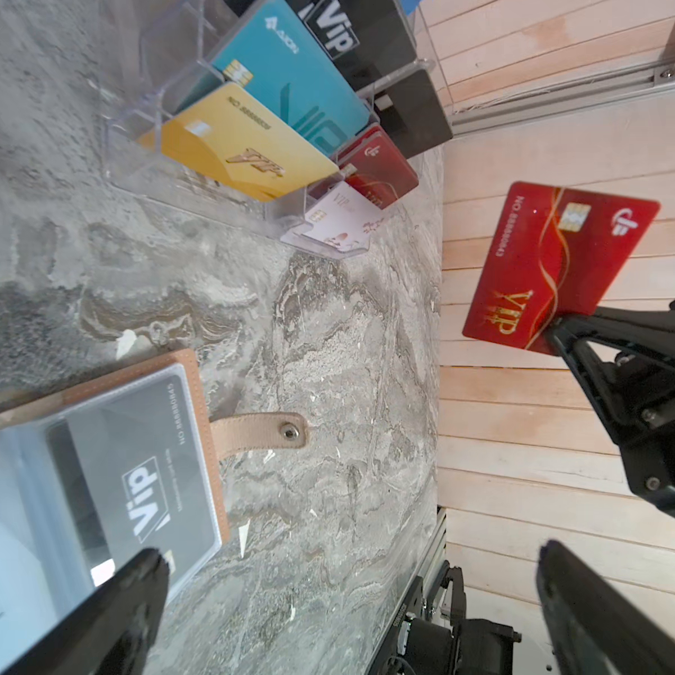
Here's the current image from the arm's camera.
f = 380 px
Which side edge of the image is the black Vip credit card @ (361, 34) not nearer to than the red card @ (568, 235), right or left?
Right.
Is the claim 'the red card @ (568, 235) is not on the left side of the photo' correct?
Yes.
